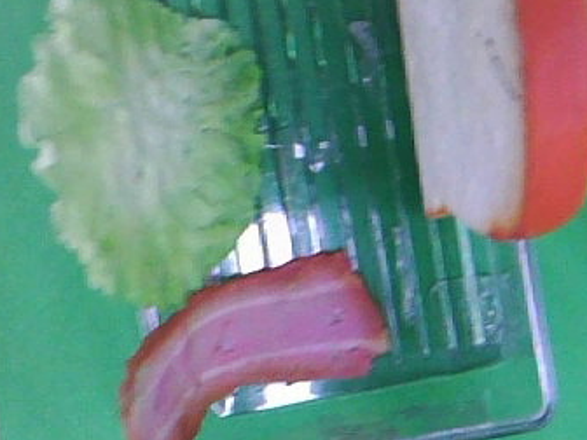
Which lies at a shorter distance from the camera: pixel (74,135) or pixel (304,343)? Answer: pixel (74,135)
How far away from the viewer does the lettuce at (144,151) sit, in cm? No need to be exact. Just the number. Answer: 30
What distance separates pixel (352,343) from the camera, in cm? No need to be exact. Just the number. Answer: 34
